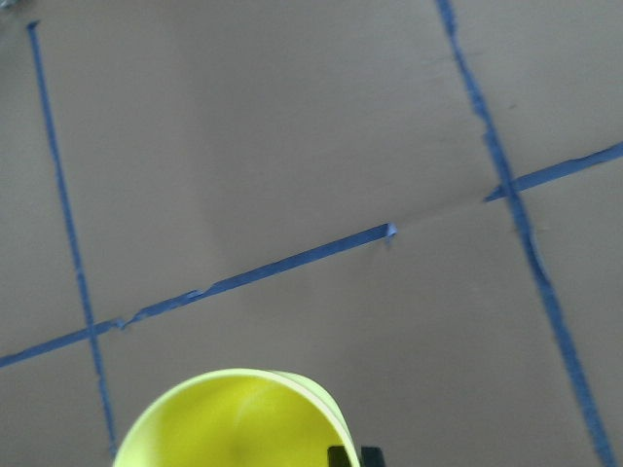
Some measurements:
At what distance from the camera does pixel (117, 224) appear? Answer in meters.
0.440 meters
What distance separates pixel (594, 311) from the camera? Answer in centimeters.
31.2 centimeters
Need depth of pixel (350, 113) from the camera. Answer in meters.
0.377 meters
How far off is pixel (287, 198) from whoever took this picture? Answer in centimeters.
38.8 centimeters
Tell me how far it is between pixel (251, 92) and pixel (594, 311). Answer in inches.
12.8 inches
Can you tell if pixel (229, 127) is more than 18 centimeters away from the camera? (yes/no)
yes
